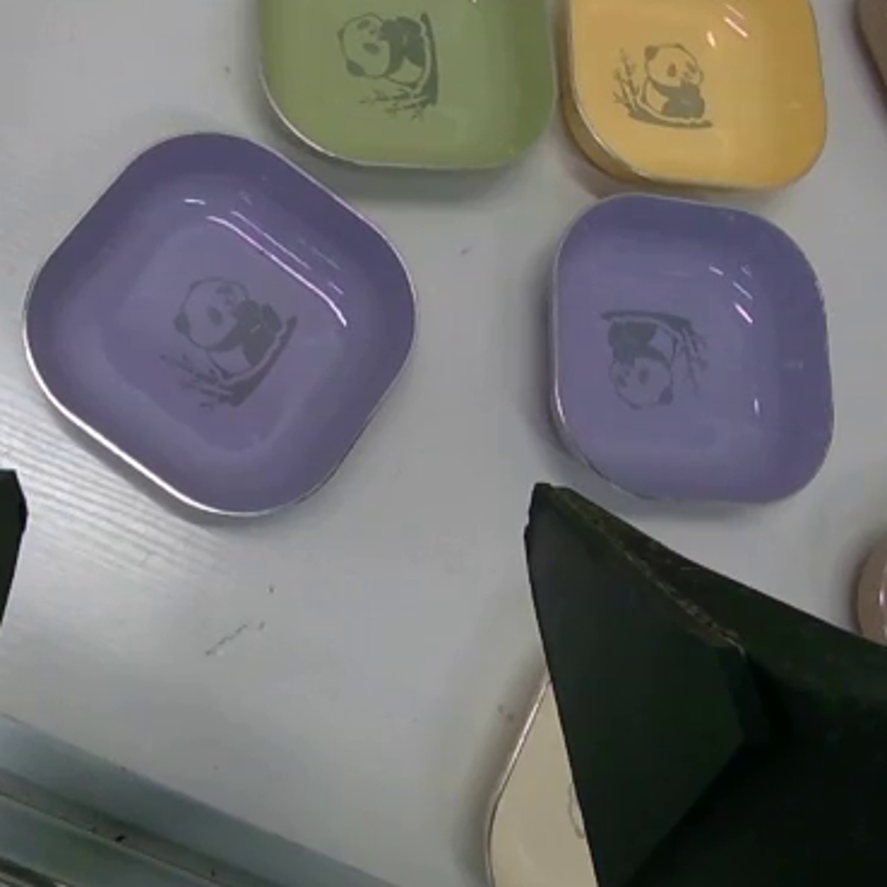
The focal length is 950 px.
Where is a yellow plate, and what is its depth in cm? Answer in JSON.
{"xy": [693, 32], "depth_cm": 50.2}
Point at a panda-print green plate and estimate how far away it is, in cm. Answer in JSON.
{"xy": [405, 27], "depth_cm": 46.4}
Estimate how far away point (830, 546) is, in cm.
46.4
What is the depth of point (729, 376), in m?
0.47
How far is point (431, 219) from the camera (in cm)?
44.9
